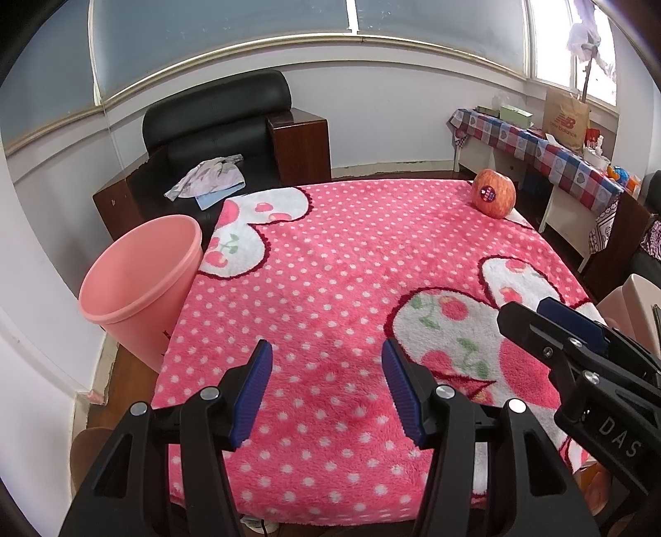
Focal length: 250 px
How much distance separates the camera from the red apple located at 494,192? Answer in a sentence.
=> The estimated depth of the red apple located at 494,192 from the camera is 31.1 cm.
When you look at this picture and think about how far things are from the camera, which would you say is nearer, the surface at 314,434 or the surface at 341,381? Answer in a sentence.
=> Measured from the camera, the closer of the surface at 314,434 and the surface at 341,381 is the surface at 314,434.
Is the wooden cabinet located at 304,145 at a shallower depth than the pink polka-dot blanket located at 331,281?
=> No.
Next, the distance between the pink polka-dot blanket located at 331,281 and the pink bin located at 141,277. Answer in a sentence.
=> distance from the pink polka-dot blanket located at 331,281 to the pink bin located at 141,277 is roughly 35.7 cm
